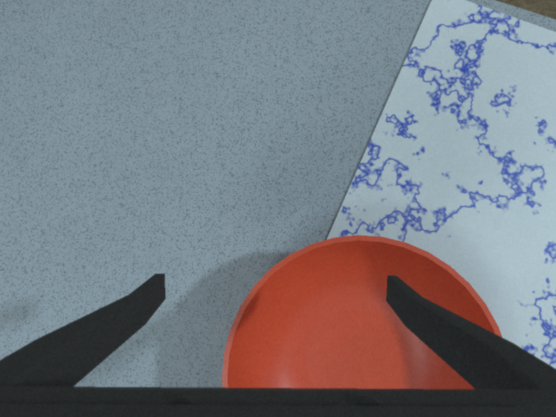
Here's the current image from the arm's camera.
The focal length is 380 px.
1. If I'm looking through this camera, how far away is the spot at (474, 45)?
0.271 m
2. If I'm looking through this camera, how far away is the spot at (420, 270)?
0.225 m
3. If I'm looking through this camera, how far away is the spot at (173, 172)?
0.276 m
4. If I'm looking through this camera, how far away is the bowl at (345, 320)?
0.249 m
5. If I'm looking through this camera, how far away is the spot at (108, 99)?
0.287 m
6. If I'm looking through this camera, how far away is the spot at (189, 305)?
0.263 m
